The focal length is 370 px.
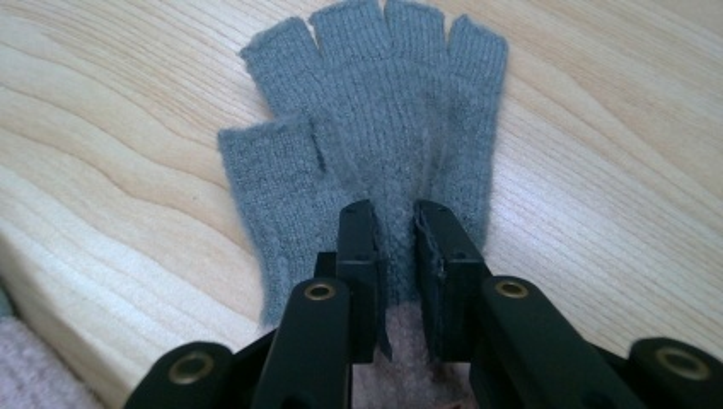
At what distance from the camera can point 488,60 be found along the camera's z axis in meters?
0.123

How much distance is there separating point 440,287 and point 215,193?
0.091m

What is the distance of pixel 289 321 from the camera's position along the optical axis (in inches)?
2.40

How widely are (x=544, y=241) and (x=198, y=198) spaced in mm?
121

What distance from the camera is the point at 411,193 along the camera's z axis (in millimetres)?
98

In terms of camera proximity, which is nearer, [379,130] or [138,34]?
[379,130]

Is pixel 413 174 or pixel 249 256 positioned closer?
pixel 413 174

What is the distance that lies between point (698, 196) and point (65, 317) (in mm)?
219

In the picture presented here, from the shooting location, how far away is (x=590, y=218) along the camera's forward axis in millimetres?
128

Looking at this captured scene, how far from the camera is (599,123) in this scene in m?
0.136

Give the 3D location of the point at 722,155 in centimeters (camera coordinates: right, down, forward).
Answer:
(13.0, -1.7, 13.2)

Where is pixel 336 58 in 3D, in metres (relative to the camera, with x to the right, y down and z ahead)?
(-0.008, -0.046, 0.117)

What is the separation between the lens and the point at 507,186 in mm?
131

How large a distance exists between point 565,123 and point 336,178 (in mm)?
91

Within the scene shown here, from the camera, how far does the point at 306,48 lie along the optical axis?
0.120m

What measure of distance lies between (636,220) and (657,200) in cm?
1.1

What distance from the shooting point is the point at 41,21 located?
5.99 inches

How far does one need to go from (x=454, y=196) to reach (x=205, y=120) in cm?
9.6

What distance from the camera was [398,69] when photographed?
112 mm

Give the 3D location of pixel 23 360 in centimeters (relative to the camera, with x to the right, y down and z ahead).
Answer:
(-10.4, 4.8, 11.4)

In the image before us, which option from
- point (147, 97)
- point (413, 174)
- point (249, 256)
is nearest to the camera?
point (413, 174)

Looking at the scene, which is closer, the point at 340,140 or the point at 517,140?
the point at 340,140

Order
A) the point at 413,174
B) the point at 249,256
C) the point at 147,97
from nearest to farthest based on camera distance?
the point at 413,174, the point at 249,256, the point at 147,97
